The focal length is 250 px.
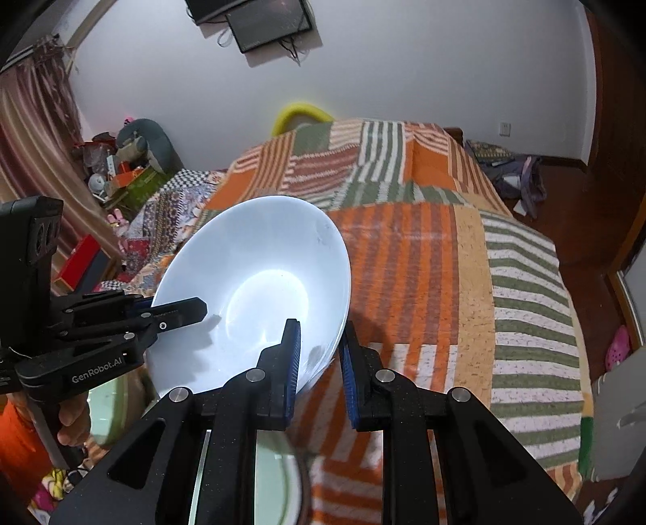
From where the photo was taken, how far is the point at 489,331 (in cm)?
17.2

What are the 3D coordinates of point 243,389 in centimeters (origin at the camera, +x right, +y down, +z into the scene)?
(-2.3, 3.8, 6.9)

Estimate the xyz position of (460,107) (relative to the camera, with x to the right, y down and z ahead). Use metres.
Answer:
(0.825, -0.924, 1.033)

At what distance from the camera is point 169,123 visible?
127.1 centimetres

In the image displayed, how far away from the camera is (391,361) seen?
7.58 inches

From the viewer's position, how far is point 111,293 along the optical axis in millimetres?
153

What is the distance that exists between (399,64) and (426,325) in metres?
1.374

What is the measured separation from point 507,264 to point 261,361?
0.251 m

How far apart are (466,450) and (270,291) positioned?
0.152 m

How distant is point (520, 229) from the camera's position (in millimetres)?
233

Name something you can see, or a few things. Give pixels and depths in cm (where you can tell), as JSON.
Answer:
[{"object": "pale green plate", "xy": [258, 480]}, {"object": "large white bowl", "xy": [258, 282], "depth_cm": 18.0}]

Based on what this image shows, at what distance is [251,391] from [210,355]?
105 millimetres

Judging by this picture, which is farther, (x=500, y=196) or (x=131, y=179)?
(x=131, y=179)

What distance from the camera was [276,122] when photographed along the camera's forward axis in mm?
1266

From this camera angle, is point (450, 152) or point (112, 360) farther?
point (450, 152)

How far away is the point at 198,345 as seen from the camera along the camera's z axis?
0.157m

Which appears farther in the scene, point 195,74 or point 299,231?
point 195,74

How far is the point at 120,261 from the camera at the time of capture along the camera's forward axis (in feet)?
3.155
